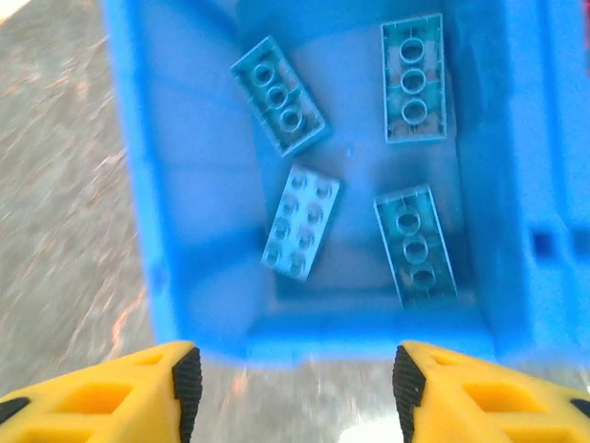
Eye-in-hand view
What's the distance to the spot at (180,208) from the camera position? A rough figure will do. 7 inches
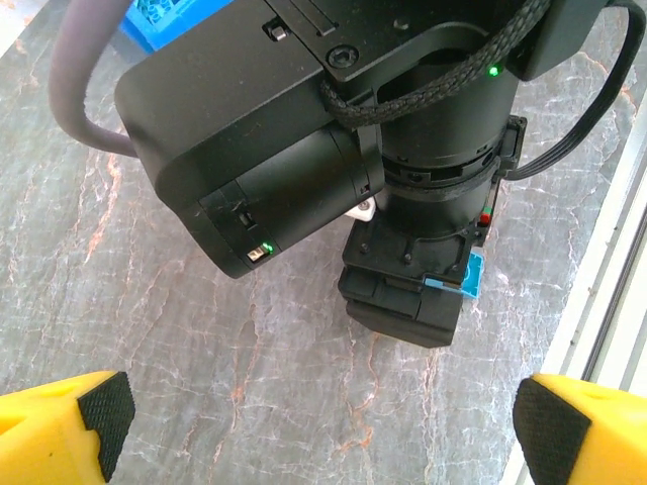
What's the distance to the spot at (618,303) from the camera position? A rough figure will do. 11 inches
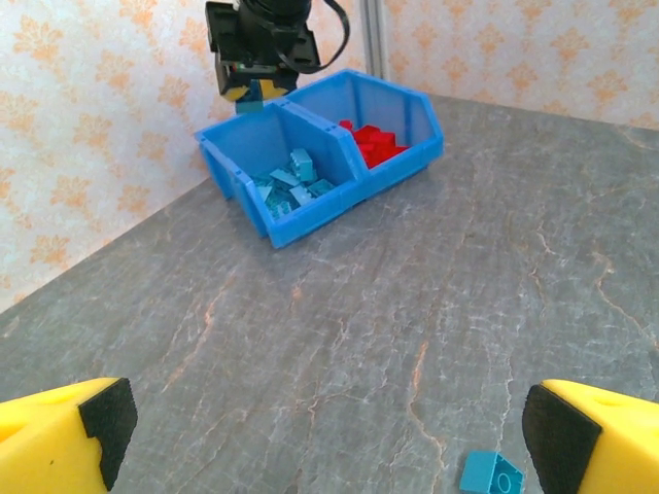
What's the distance to the spot at (308,90) from the camera position? A rough figure will do. 27 inches
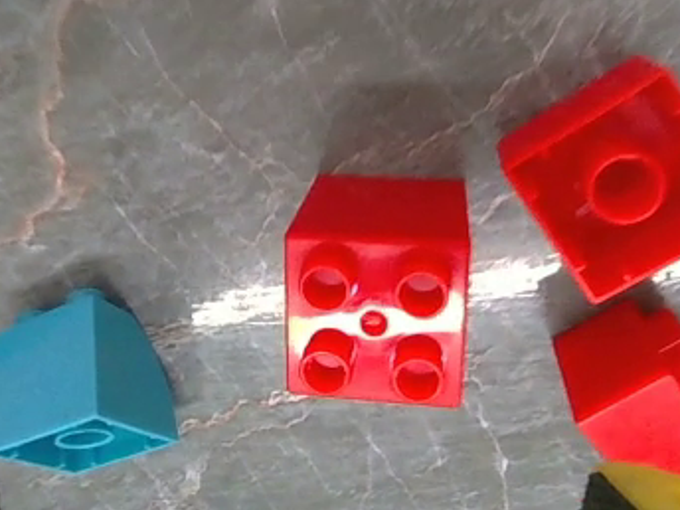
What's the distance to the spot at (483,107) from the camera position? A rough figure will do. 6 inches
